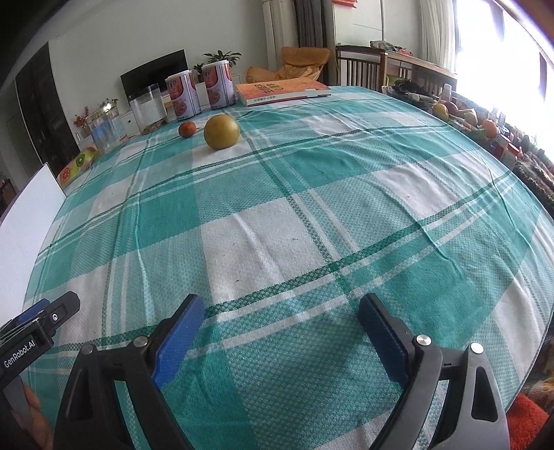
Question: What is the distance between the camera and pixel [156, 232]? No need to be exact. Don't use digits.
Answer: seven inches

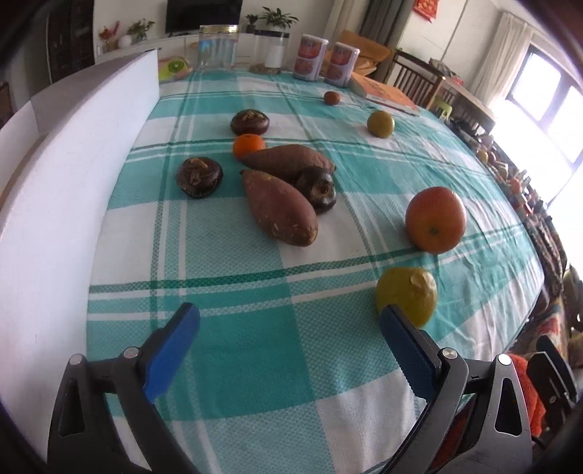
Question: What is the distance between the camera and pixel [215, 404]? No need to be exact. Don't use digits.
Answer: four inches

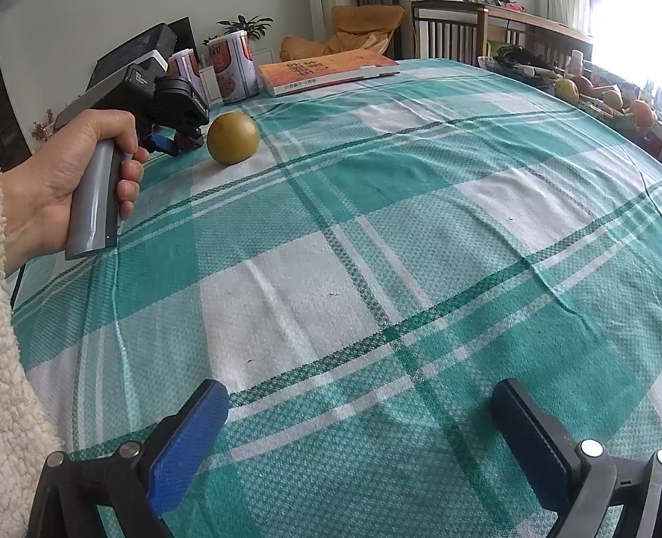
Question: What is the distance between the camera and pixel [140, 429]? No need to be exact. Don't use digits.
Answer: four inches

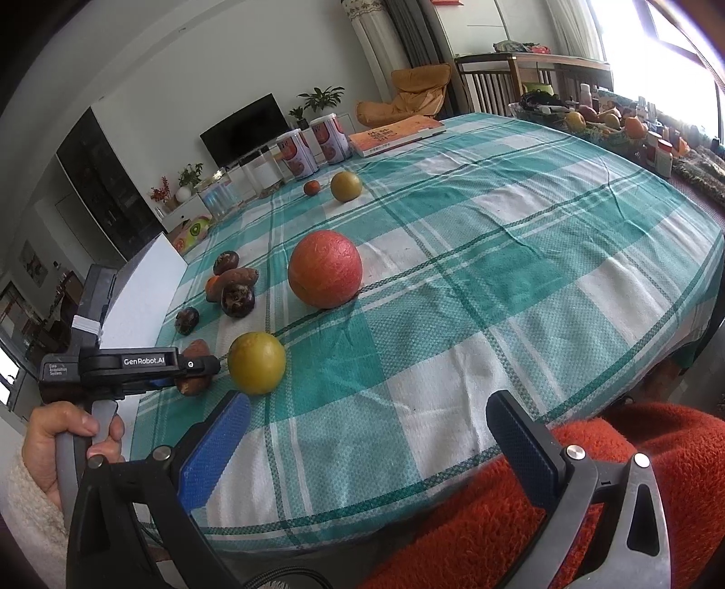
Question: What is the distance between the camera and pixel [274, 272]? No need to be exact. Don't use digits.
Answer: thirteen inches

